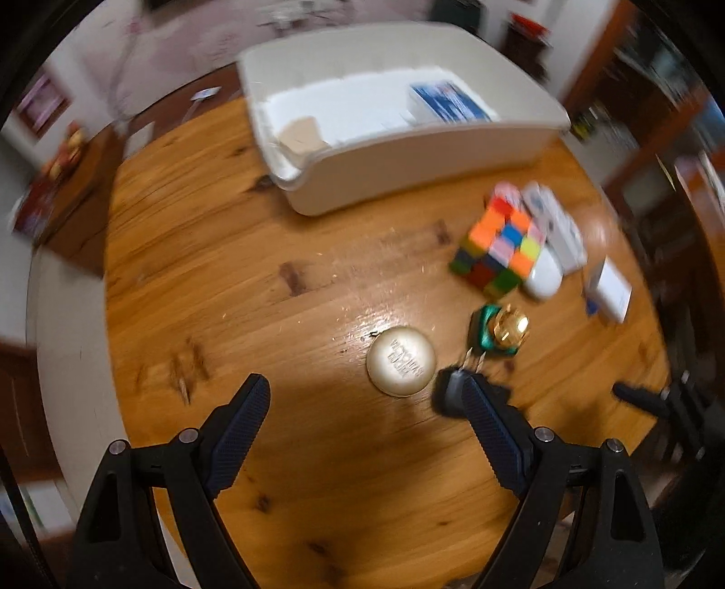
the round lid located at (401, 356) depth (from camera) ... 0.18 m
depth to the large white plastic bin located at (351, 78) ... 0.28 m
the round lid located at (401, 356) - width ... 0.05 m
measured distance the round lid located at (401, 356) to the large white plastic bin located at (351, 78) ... 0.35 m
